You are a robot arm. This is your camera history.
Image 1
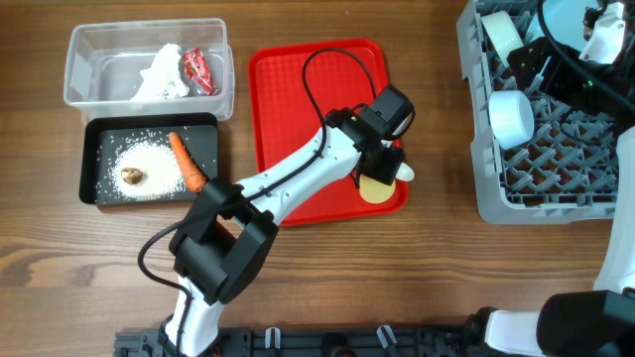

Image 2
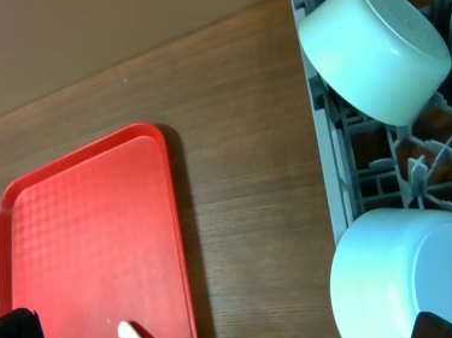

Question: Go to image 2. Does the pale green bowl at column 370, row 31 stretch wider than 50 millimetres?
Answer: yes

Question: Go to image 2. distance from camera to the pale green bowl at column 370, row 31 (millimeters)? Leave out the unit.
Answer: 255

